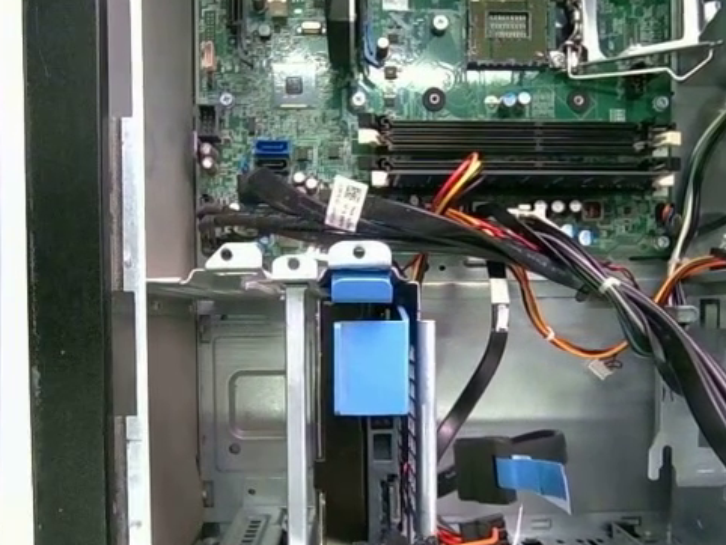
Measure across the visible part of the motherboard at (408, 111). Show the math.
Physical size ≈ 24.2 cm
Opposite edges: (198, 111), (671, 111)
Size in the image = 671 − 198 = 473 px
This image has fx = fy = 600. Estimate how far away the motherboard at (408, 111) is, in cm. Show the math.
Depth = focal length × physical size / size in the image = 600 × 24.2 / 473 = 30.7 cm
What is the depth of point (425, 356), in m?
0.176
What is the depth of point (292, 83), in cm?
29.9
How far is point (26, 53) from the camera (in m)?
0.144
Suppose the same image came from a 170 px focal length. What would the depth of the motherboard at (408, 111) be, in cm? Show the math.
Depth = focal length × physical size / size in the image = 170 × 24.2 / 473 = 8.7 cm
